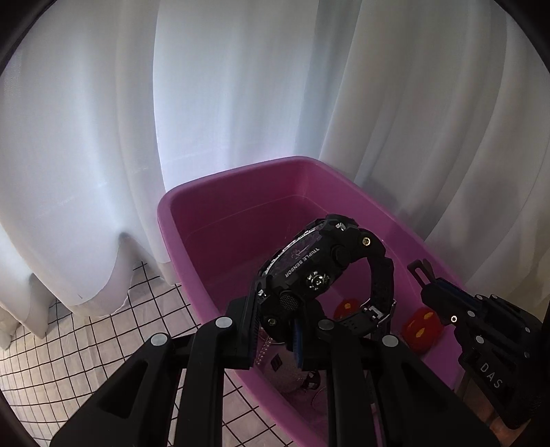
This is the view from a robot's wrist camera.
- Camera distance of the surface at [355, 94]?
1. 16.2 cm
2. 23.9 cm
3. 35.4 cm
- 2. 23.9 cm
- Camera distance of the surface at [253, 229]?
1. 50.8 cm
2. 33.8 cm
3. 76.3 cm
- 2. 33.8 cm
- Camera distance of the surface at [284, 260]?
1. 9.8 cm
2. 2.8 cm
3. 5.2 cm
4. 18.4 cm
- 1. 9.8 cm
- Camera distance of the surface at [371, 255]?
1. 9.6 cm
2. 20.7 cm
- 1. 9.6 cm
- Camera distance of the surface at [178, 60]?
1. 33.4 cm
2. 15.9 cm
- 2. 15.9 cm
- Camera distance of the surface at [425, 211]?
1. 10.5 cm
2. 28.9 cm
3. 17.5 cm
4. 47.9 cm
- 2. 28.9 cm
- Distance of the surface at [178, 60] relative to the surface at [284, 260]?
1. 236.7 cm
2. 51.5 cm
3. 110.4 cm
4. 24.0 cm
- 4. 24.0 cm
